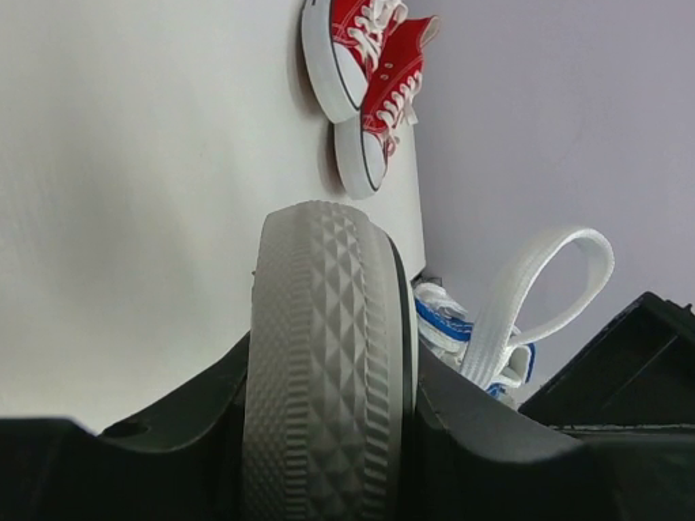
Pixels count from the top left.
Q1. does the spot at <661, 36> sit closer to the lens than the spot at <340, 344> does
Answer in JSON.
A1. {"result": false}

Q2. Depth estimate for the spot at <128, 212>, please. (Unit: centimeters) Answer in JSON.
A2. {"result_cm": 29.9}

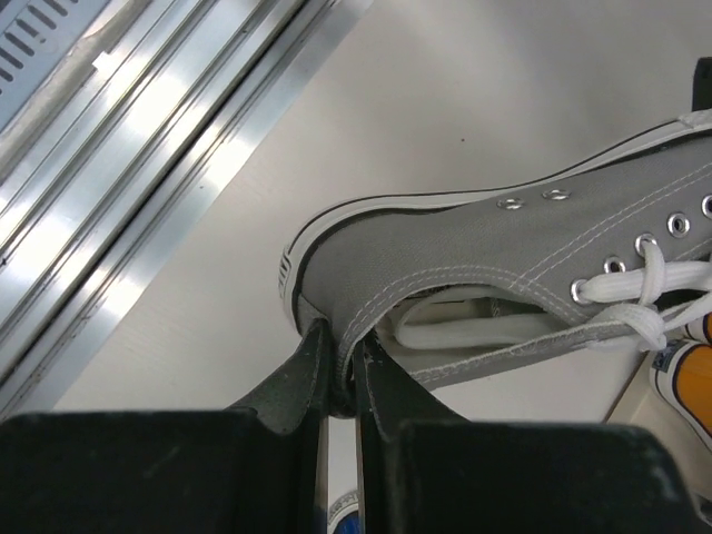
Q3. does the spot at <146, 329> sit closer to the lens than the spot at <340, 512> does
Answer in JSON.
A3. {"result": false}

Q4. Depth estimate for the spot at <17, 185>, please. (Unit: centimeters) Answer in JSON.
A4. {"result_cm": 28.8}

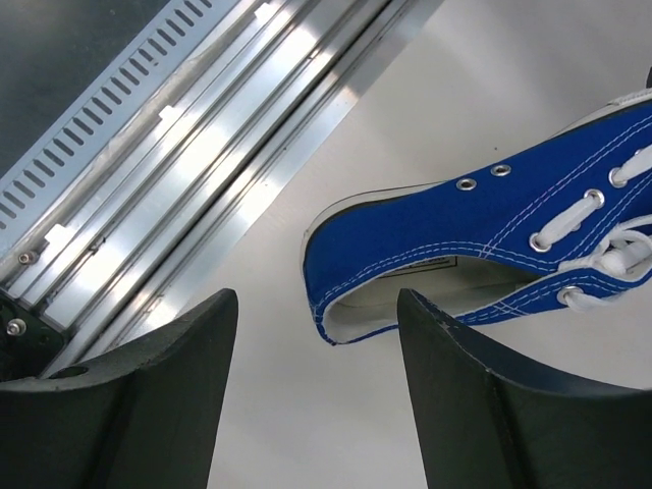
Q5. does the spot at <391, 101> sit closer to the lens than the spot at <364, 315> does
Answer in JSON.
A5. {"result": false}

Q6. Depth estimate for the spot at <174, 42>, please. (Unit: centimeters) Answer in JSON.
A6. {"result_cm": 32.7}

